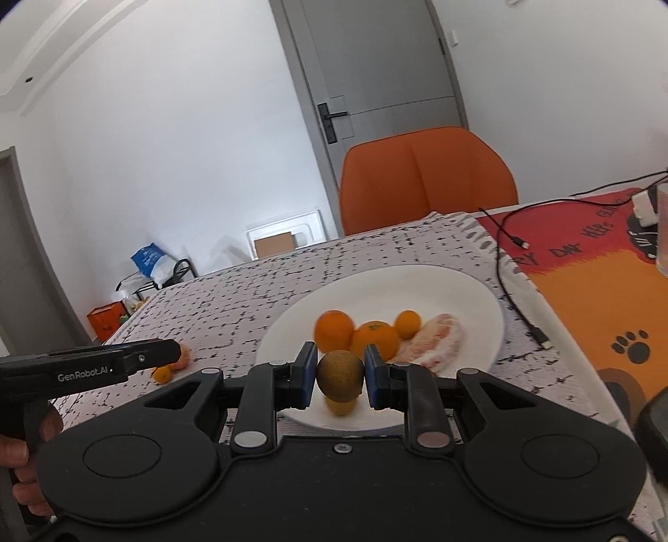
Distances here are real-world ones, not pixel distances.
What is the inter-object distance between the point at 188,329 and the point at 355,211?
47.2 centimetres

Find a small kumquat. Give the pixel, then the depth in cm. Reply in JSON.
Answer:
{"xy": [407, 323], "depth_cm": 26.3}

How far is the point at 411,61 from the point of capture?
1.384 meters

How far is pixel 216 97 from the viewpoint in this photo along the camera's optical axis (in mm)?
1499

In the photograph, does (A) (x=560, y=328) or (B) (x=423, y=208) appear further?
(B) (x=423, y=208)

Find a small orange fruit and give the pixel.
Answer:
(163,374)

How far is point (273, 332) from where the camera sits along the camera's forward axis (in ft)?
0.929

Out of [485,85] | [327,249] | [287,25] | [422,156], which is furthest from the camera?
[287,25]

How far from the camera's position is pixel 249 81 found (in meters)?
1.463

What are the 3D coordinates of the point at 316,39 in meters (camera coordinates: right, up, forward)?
(-0.146, 1.289, 1.340)

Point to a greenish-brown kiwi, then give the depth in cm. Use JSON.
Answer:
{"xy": [340, 375], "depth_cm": 11.4}

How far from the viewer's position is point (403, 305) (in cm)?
30.5

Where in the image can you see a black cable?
(499,267)

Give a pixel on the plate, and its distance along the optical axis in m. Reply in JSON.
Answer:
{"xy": [459, 287], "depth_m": 0.273}

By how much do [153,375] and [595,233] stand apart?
0.626 m

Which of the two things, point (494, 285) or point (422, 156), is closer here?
point (494, 285)

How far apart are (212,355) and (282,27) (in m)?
1.767

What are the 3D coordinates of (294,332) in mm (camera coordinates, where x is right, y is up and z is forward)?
(-47, -54, 292)

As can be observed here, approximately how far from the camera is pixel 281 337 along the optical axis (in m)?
0.282

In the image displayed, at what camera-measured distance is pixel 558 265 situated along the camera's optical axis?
31.4 centimetres

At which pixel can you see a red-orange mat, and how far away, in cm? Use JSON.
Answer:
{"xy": [584, 267], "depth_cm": 29.2}

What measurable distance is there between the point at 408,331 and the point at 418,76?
65.56 inches

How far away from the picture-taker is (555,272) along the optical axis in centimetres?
30.4
